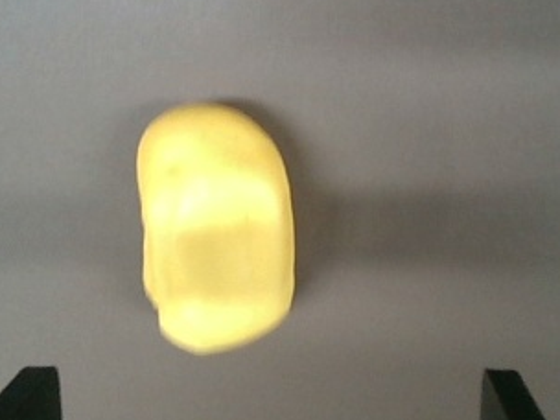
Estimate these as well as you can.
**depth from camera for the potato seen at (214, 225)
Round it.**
25 cm.

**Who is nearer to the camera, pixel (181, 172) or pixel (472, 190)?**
Pixel (181, 172).

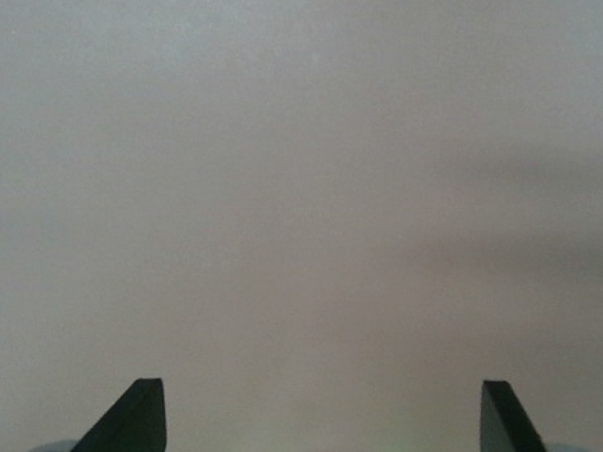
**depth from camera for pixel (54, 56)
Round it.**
62 cm.

